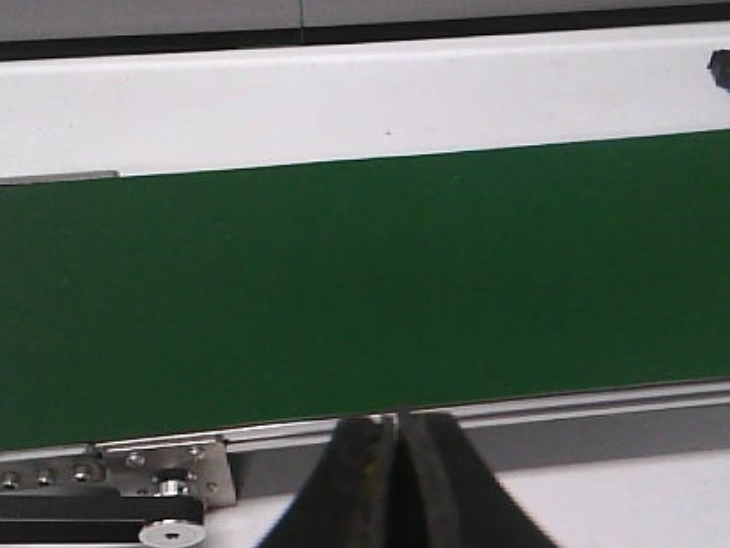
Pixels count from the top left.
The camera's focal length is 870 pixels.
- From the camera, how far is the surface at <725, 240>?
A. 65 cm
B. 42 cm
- B
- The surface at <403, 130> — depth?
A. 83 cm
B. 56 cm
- B
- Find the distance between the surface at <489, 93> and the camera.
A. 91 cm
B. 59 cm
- B
